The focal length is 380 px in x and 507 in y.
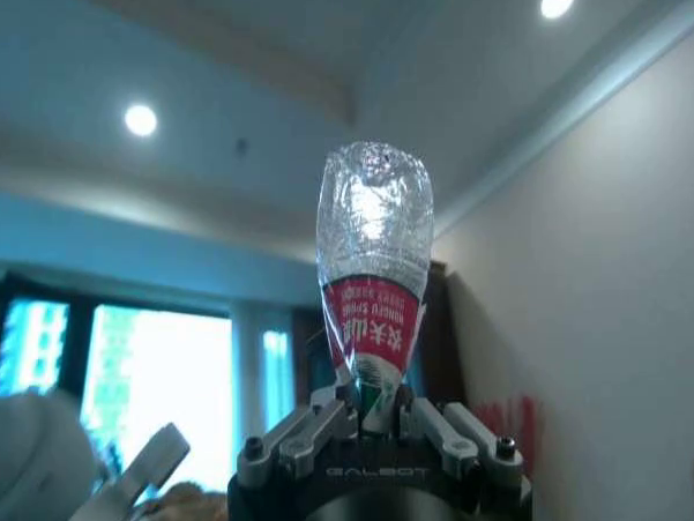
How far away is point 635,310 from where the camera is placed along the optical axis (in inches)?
67.80

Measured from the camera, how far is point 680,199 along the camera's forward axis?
64.30 inches

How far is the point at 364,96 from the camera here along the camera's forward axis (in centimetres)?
209.2

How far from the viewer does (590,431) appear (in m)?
1.809

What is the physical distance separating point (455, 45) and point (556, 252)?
3.281ft

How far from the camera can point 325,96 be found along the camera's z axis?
6.879 ft

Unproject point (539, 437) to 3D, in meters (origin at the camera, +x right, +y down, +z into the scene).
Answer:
(1.043, 0.717, 2.006)

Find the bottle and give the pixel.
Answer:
(374, 277)

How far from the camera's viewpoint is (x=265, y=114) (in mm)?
2047

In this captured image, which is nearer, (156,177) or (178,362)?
(156,177)

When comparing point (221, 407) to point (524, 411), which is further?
point (221, 407)

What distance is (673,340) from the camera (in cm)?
159.1

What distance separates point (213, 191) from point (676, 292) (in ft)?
8.289

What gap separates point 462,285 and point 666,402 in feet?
3.980

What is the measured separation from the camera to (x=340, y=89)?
216.6cm

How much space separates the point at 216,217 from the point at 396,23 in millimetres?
1457

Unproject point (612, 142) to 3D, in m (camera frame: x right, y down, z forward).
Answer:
(1.336, -0.444, 1.893)

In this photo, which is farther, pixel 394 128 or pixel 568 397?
pixel 394 128
